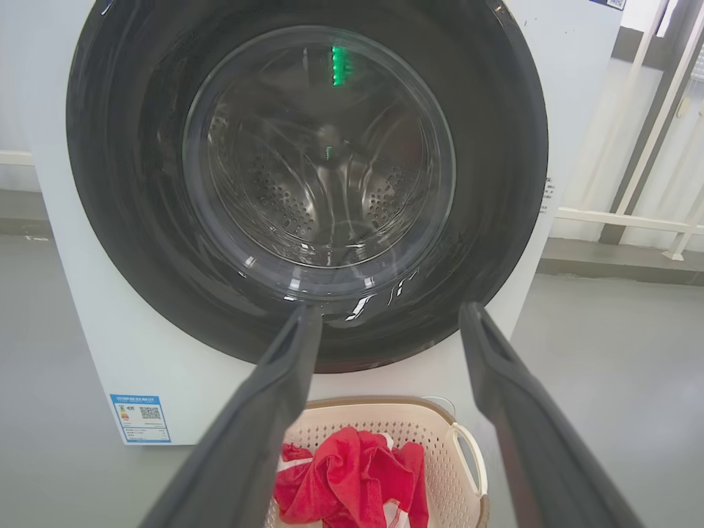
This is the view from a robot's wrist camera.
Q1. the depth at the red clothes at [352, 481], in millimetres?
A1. 383

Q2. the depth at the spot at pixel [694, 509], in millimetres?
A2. 515

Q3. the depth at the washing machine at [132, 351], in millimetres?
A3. 478

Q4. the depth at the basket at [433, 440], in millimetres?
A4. 517

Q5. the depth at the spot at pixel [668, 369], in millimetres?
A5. 819

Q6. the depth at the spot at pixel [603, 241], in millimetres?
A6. 1516

